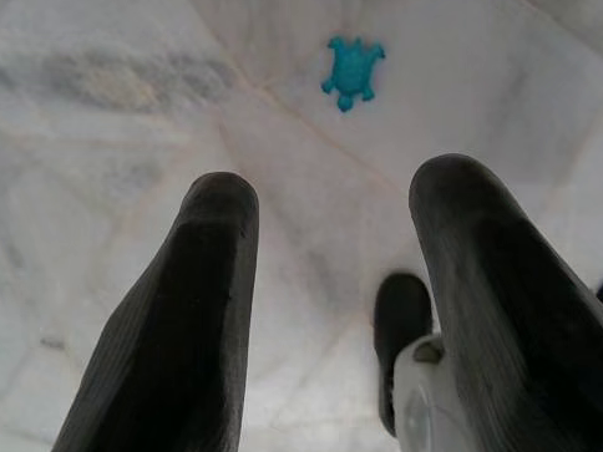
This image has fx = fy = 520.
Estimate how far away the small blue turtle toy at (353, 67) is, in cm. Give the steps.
Physical size ≈ 9.2 cm
Opposite edges: (346, 110), (358, 38)
Size in the image = √((358 − 346)² + (110 − 38)²) = 73 px
Distance from the camera = focal length × physical size / size in the image = 520 × 9.2 / 73 = 65.5 cm
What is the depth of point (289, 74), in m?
0.654
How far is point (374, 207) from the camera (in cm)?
64.1
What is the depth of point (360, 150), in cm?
64.4
